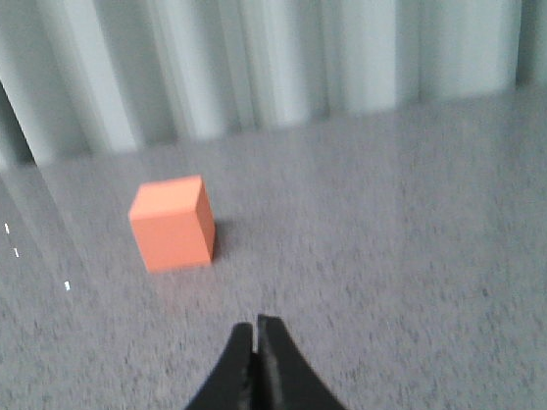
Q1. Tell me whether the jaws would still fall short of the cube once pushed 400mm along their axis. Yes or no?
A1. no

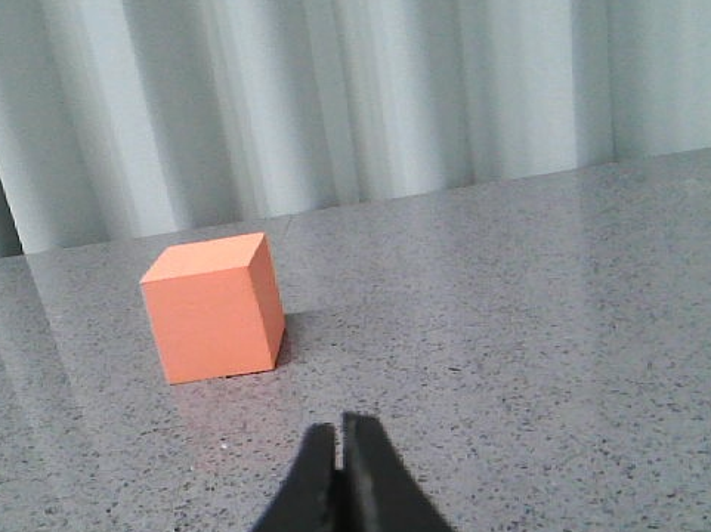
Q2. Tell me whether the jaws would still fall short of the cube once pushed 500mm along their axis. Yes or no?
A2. no

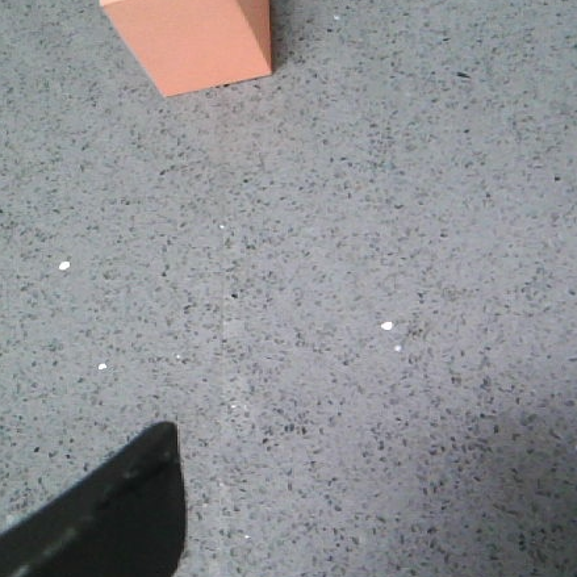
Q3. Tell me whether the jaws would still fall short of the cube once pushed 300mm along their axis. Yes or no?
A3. no

